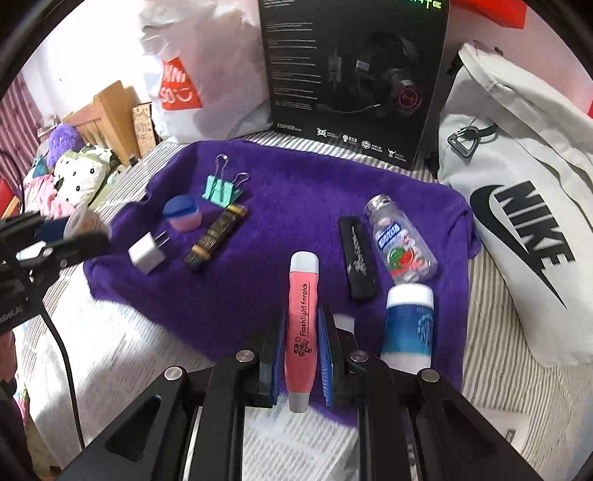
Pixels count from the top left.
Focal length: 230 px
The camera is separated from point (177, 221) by 0.212 m.
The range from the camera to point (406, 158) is 0.258 m.
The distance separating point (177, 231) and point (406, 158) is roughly 0.285 m.
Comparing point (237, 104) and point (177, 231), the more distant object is point (237, 104).
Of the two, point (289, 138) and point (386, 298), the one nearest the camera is point (386, 298).
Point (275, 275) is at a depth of 0.193 m.
